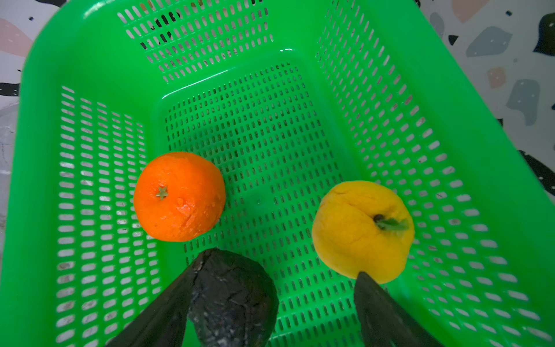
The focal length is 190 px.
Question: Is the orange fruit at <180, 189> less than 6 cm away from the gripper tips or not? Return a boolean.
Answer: False

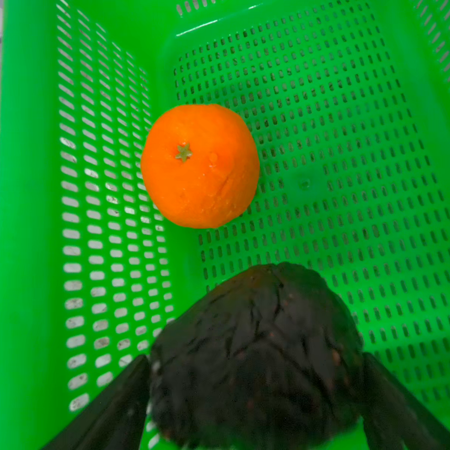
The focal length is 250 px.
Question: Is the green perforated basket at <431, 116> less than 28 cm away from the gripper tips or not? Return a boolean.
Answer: True

